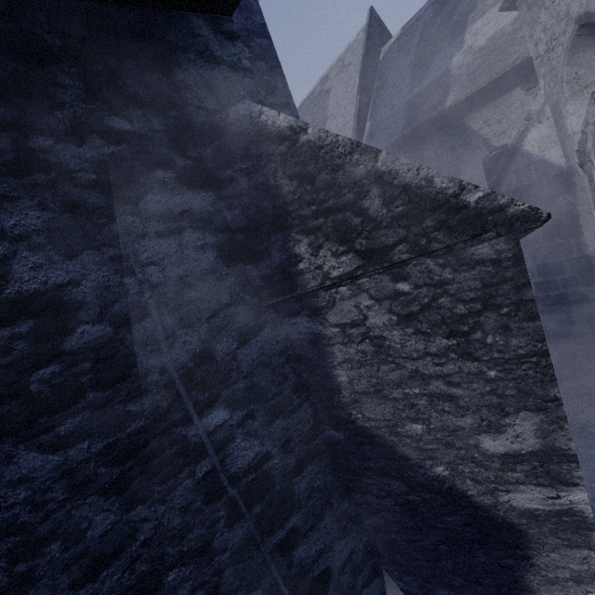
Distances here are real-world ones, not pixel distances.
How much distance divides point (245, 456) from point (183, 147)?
7.04ft

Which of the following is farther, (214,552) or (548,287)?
(548,287)

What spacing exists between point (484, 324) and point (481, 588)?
2.22m

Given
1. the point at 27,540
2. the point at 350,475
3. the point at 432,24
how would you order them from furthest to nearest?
the point at 432,24 > the point at 350,475 > the point at 27,540

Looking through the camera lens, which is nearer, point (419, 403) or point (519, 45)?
point (419, 403)

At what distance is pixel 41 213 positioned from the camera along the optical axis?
62.1 inches

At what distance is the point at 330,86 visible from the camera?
15047mm

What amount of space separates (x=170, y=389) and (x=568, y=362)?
301 inches

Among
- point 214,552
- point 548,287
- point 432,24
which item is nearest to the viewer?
point 214,552

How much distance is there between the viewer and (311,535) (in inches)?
89.6

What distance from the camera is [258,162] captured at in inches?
74.5

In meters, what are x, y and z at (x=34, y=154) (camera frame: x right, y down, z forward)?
(-1.40, -0.76, 1.58)

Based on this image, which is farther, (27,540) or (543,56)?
(543,56)

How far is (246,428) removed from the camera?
2072 mm

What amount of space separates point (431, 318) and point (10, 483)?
2.38m

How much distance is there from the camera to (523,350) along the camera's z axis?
5.55 feet

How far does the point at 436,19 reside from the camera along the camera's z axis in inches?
408

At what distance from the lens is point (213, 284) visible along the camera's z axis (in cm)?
203

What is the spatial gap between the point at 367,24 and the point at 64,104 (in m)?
16.1

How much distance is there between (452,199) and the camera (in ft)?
5.23

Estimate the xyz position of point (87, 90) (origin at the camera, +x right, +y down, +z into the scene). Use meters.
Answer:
(-1.22, -1.20, 1.73)

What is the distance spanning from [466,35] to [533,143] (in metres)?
6.25

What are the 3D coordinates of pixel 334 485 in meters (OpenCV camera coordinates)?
(0.30, 1.53, 2.42)
